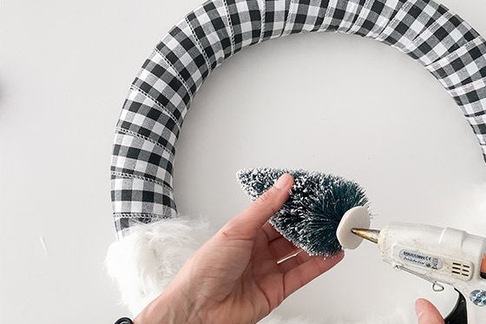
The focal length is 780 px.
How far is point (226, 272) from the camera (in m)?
0.584
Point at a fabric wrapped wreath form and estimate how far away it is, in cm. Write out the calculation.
Position in the image: (176, 238)
Opposite edges: (134, 311), (457, 16)
Span in pixels = √((457 - 134)² + (311 - 16)²) = 437 px
Actual span ≈ 37.4 cm
Distance from the camera = focal length · actual span / span in pixels = 780 · 37.4 / 437 = 66.8 cm
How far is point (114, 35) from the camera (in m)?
0.714
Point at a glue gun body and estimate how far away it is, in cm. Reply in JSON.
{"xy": [464, 276], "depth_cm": 51.5}
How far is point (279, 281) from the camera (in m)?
0.629
